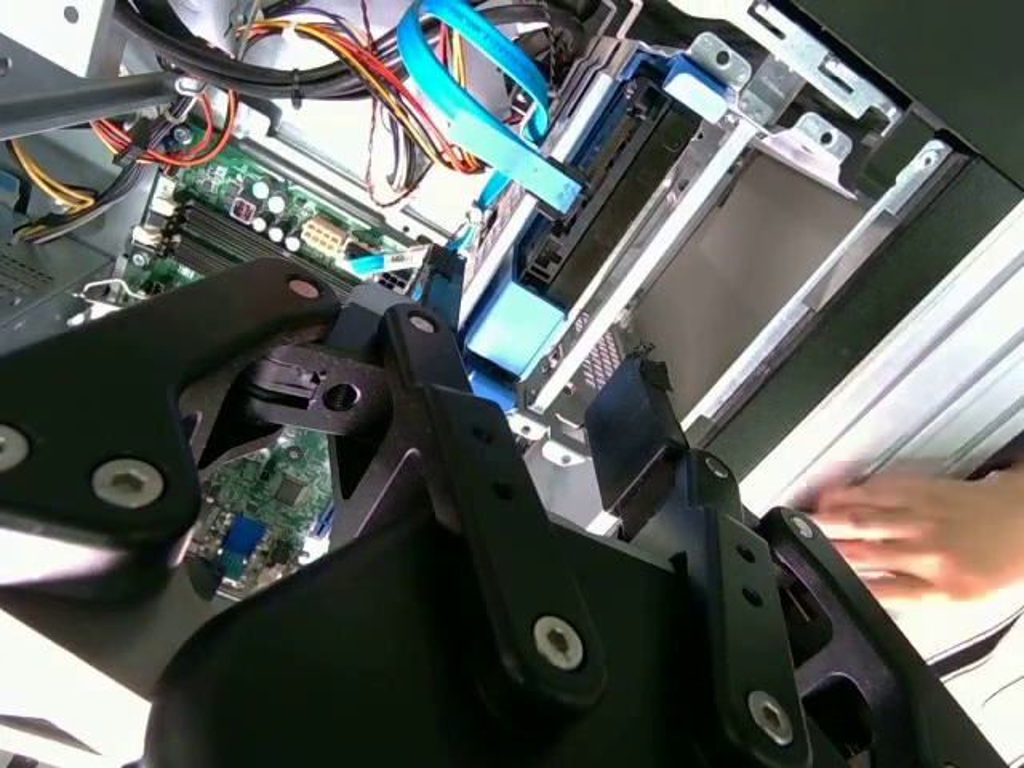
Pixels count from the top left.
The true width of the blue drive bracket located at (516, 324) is 23mm.
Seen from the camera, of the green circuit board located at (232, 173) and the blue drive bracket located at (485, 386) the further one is the green circuit board.
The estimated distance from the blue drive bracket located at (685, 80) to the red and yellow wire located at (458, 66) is 116mm.
